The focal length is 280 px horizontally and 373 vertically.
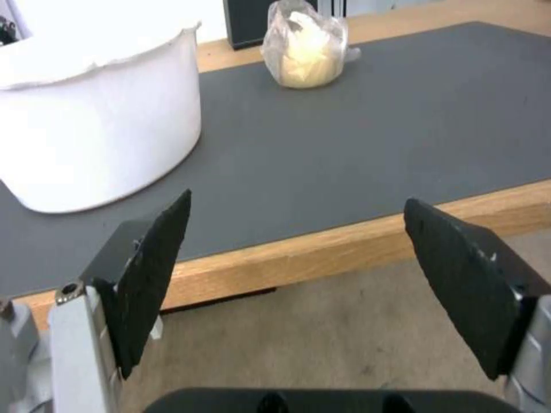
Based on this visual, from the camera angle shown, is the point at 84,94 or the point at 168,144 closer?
the point at 84,94

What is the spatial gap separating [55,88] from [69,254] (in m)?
0.09

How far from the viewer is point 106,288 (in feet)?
0.25

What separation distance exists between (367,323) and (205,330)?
61.7cm

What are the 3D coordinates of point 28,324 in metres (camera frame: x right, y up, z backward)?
(-0.068, -0.025, -0.077)

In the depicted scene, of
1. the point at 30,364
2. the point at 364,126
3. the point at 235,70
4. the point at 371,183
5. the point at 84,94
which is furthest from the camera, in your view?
the point at 235,70

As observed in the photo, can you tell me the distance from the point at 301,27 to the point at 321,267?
0.26 m

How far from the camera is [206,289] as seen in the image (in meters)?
0.20

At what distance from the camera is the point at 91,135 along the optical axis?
0.721 ft

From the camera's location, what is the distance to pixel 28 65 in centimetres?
32.4

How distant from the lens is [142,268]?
9.0cm

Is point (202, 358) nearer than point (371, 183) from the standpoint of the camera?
No

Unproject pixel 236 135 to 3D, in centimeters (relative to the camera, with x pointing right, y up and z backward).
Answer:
(-4.1, 6.2, -32.3)

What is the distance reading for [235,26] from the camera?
1.977 ft

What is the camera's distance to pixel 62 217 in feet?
0.83

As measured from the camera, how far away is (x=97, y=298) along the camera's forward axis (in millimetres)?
75

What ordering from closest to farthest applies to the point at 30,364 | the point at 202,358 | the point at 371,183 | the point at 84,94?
1. the point at 30,364
2. the point at 84,94
3. the point at 371,183
4. the point at 202,358

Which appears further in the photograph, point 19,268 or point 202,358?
point 202,358

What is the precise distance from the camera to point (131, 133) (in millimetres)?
236

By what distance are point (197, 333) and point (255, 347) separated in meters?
0.25

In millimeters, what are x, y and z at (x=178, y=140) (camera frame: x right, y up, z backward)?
(-93, 50, -277)

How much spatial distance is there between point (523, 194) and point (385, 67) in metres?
0.26

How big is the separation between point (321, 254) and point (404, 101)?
0.22 meters
